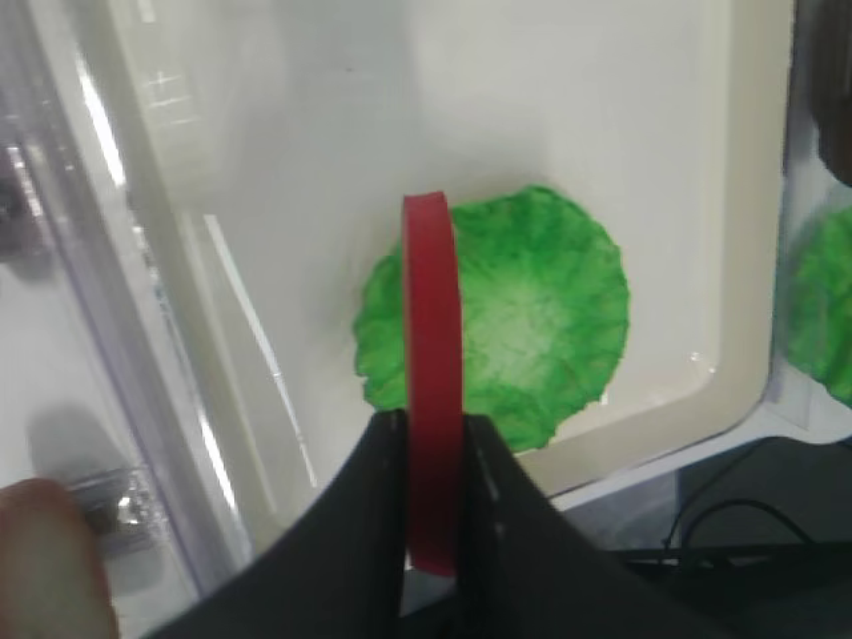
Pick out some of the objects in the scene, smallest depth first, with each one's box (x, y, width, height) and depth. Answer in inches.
- white plastic tray: [80, 0, 712, 543], 9.2 in
- clear plastic container: [0, 3, 250, 633], 9.8 in
- green toy lettuce leaf: [354, 186, 276, 265], 10.6 in
- green toy lettuce leaf: [788, 208, 64, 198], 12.7 in
- clear plastic container: [764, 0, 88, 443], 13.2 in

